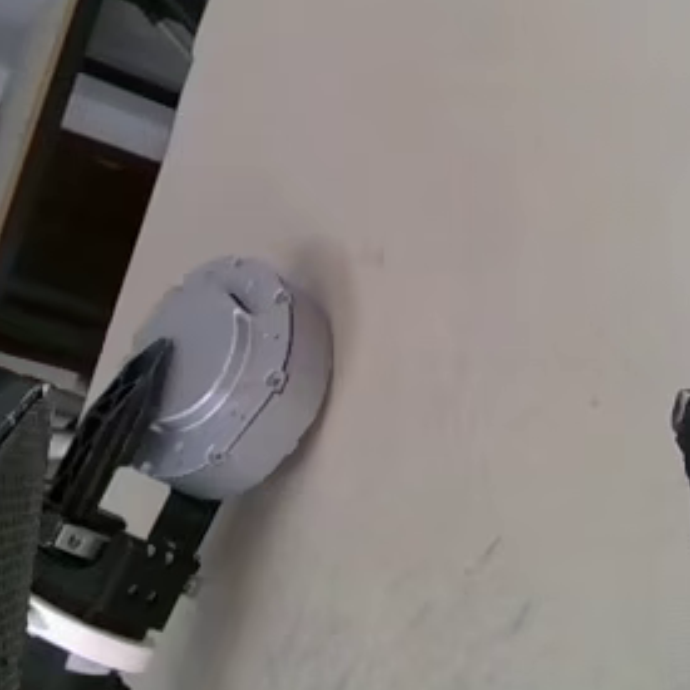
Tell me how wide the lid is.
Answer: 60 millimetres wide.
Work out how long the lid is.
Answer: I'd put the lid at 89 millimetres.
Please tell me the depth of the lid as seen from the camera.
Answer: Roughly 350 millimetres.
